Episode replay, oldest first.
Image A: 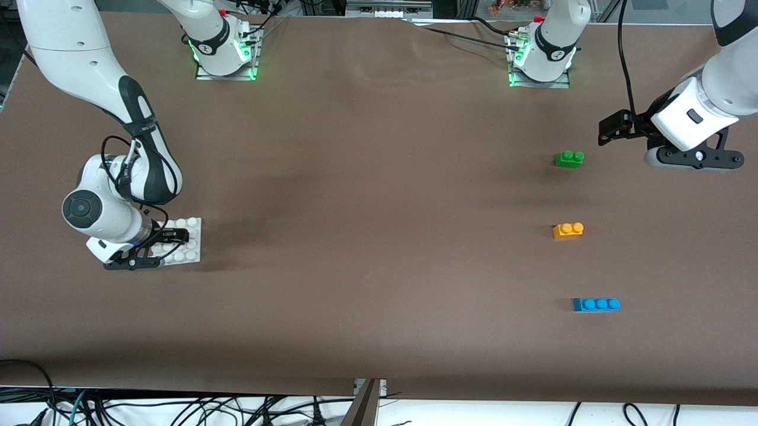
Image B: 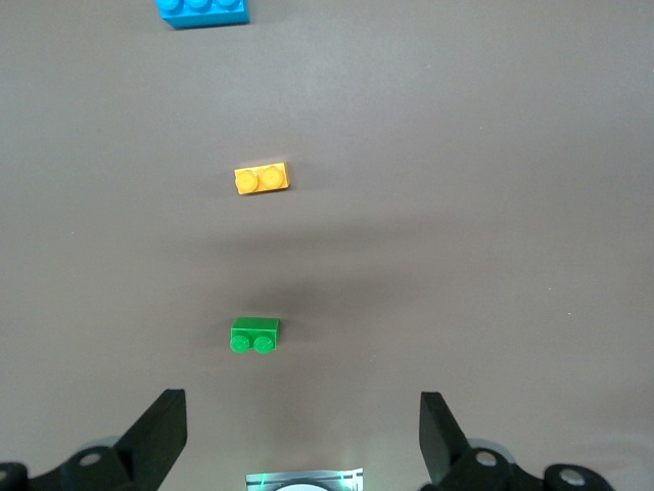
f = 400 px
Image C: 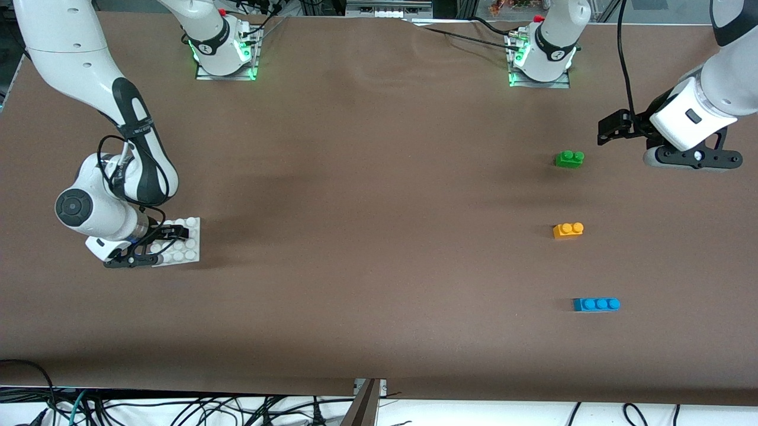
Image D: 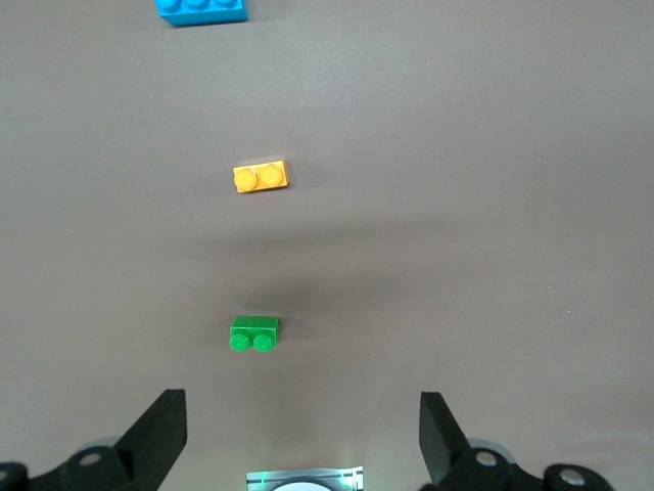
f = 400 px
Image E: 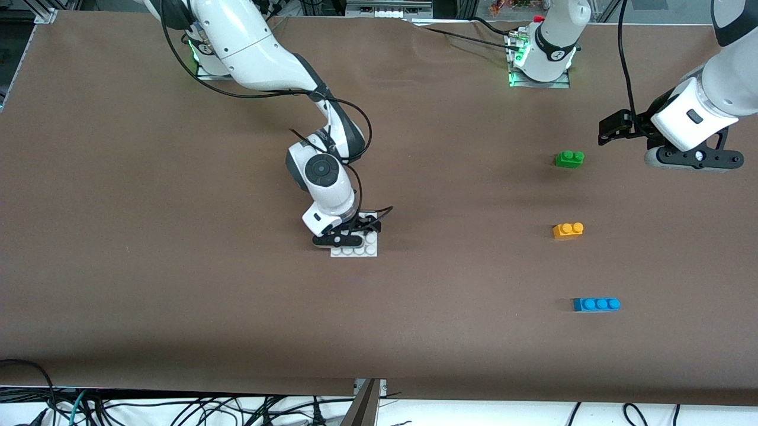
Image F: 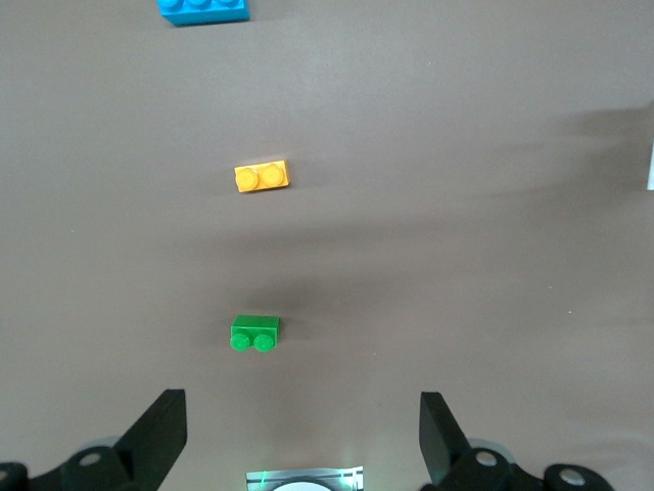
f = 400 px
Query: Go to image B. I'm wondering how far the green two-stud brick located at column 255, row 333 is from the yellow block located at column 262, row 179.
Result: 20.8cm
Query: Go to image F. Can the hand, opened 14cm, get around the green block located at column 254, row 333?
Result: yes
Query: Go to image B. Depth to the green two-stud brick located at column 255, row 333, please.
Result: 53.7cm
